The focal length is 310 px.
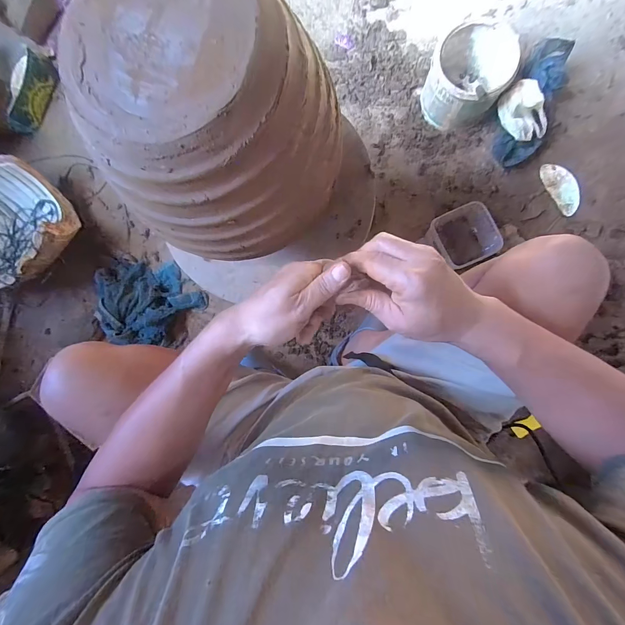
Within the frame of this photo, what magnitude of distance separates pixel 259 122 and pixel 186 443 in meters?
0.324

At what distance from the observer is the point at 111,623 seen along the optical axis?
0.567ft

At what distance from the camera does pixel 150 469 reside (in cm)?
30.6

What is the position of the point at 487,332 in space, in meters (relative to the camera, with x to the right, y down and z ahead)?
(0.165, 0.019, 0.289)

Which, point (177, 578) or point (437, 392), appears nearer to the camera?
point (177, 578)

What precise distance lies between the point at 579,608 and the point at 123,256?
3.342 ft

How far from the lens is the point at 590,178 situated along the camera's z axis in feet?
2.481

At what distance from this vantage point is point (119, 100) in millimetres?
246

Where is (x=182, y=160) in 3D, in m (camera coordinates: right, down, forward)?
(-0.108, -0.126, 0.253)

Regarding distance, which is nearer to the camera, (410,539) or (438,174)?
(410,539)

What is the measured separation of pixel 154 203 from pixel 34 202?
0.819 meters

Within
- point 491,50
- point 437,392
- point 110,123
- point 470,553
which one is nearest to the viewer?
point 470,553

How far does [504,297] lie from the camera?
1.417ft

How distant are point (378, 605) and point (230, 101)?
12.98 inches

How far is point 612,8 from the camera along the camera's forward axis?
0.736 metres

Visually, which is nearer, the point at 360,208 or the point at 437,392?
the point at 437,392

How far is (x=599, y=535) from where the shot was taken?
190 millimetres

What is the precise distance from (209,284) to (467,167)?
702 mm

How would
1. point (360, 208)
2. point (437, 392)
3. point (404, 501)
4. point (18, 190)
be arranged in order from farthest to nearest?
1. point (18, 190)
2. point (360, 208)
3. point (437, 392)
4. point (404, 501)

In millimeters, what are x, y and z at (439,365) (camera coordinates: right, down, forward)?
(195, 81, 469)

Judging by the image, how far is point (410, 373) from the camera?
0.487 m

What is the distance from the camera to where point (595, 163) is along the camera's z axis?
74.6 cm

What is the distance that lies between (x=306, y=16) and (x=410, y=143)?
0.451 metres
